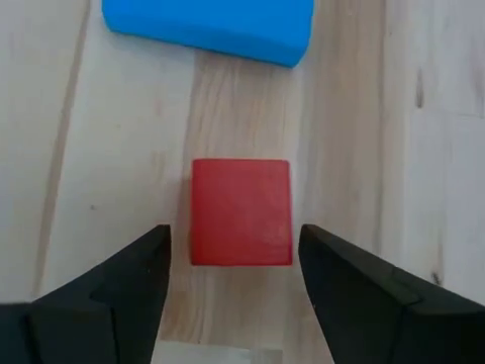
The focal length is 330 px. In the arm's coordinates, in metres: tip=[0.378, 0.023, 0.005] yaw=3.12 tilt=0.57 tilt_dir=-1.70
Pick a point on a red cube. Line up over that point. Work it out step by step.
Red cube: pixel (242, 211)
Spot straight below the gripper: (238, 241)
Offset right in the image ~ -0.001 m
Offset up in the image ~ 0.008 m
Image right, in the arm's axes = (cos(yaw), sin(yaw)) = (cos(3.12), sin(3.12)) = (-1.000, 0.022)
Image up, in the arm's axes = (-sin(yaw), cos(yaw)) = (-0.022, -1.000)
Move = offset right * image right + offset up * image up = -0.001 * (-1.000, 0.022) + 0.008 * (-0.022, -1.000) = (0.001, -0.008) m
Target = tip + move = (0.378, 0.023) + (0.001, -0.008) = (0.379, 0.015) m
Length of the move = sqrt(0.001**2 + (-0.008)**2) = 0.008 m
Lined up already (within 0.02 m)? 0.008 < 0.02, so yes
